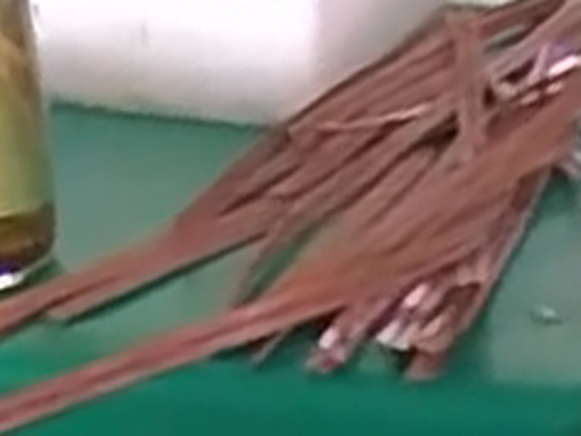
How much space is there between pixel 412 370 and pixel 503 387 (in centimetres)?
3.1

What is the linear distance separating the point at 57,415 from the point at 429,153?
0.215 m

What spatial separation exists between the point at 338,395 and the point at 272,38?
23.5 centimetres

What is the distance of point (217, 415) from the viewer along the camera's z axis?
635 mm

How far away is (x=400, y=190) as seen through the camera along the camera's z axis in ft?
2.429

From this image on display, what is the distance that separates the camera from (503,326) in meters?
0.645

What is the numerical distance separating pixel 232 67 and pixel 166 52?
0.032 meters

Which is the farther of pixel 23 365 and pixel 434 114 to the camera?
pixel 434 114

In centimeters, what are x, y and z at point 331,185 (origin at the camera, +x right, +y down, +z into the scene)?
(1.7, -1.3, 74.6)

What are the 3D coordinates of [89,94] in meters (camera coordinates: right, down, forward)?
(-0.096, -0.059, 0.854)

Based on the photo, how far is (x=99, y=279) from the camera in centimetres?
69.1

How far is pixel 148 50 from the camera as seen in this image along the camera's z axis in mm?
832

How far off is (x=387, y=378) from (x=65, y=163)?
0.247m

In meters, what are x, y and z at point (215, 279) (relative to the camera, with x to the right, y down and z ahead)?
(-0.029, 0.024, 0.693)

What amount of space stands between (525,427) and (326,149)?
0.653 feet

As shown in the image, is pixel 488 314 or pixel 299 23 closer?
pixel 488 314

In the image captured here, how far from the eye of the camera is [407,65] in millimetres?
837

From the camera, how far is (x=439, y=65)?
33.21 inches

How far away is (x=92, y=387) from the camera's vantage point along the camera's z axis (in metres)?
0.639

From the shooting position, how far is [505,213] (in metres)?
0.704

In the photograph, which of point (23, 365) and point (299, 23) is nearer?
point (23, 365)
